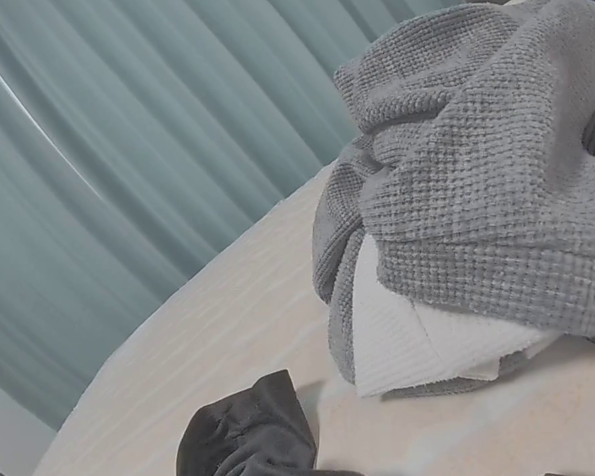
[request] Can you tell how far pixel (548, 123) is from the camera, in m?
[reply] Maybe 0.090 m.
[request] What's the length of the vector from pixel (548, 123) to pixel (542, 421), in m?
[reply] 0.100 m
[request] Pixel (473, 254) is how far from the camera, in m?
[reply] About 0.092 m from the camera.
[request] checking depth order, pixel (367, 78) or pixel (190, 10) nearer the camera?
[reply] Pixel (367, 78) is in front.
